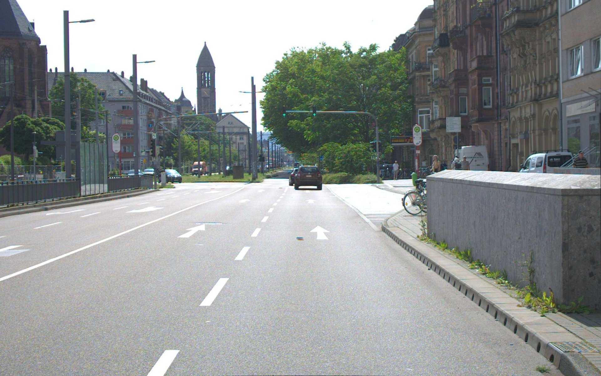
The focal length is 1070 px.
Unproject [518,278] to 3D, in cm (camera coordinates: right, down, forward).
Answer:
(269, 114, 1311)

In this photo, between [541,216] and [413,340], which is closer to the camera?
[413,340]

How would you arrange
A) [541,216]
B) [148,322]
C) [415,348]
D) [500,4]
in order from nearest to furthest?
[415,348] < [148,322] < [541,216] < [500,4]

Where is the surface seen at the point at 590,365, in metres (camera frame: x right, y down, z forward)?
(2.14, 1.32, 7.86)

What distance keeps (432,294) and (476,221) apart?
141 inches

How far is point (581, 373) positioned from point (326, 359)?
2.05 m

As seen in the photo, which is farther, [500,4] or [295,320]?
[500,4]

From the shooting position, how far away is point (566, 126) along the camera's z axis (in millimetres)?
58132

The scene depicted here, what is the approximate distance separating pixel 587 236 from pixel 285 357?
11.6 ft

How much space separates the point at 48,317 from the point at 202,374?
11.3 ft

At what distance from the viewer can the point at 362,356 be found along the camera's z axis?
8.91m

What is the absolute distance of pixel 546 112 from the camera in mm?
60580

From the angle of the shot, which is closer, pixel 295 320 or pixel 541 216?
pixel 295 320

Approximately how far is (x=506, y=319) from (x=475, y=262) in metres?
5.13

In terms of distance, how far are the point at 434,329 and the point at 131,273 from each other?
6330mm

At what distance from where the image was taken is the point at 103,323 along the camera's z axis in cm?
1059

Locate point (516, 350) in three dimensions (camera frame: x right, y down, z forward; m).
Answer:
(1.86, 1.41, 9.16)

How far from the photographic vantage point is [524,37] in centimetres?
6181

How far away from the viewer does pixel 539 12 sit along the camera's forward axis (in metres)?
60.9

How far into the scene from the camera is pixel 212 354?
8.93 meters

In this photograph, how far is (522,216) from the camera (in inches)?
511

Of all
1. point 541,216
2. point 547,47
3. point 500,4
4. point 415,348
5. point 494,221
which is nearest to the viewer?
point 415,348

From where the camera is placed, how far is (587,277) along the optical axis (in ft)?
34.4
